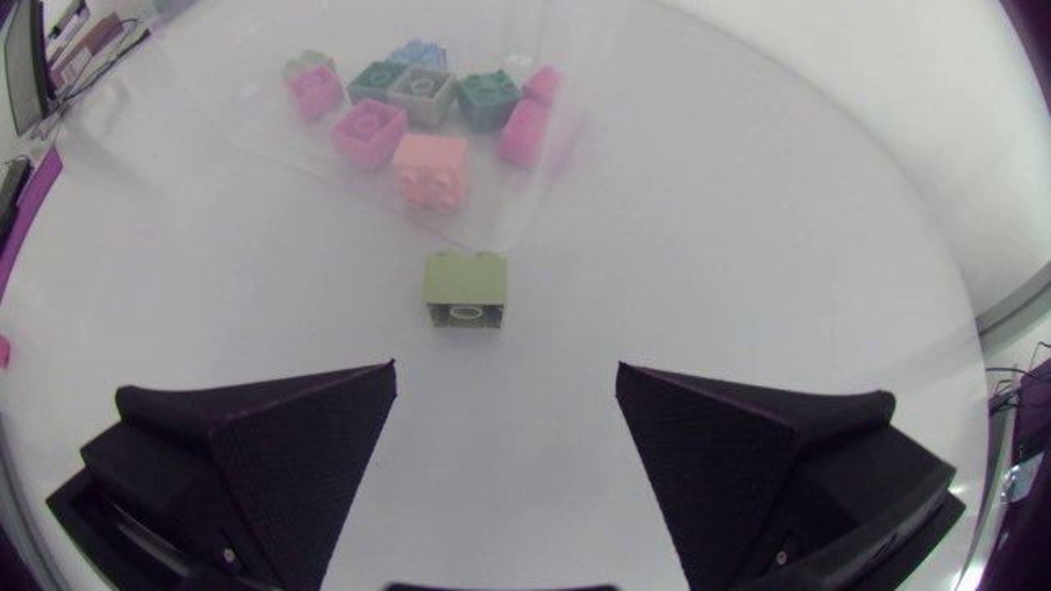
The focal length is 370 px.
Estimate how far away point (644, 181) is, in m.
0.208
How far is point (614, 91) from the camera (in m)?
0.247
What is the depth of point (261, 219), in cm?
17.9
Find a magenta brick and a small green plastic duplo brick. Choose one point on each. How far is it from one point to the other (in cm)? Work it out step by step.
Magenta brick: pixel (316, 87), depth ~ 19.7 cm
Small green plastic duplo brick: pixel (465, 279), depth ~ 13.6 cm
Offset in the image plane ~ 16.6 cm
Depth offset = 19.7 - 13.6 = 6.1 cm
Total distance = sqrt(offset in the image plane**2 + depth offset**2) = sqrt(16.6**2 + 6.1**2) = 17.7 cm
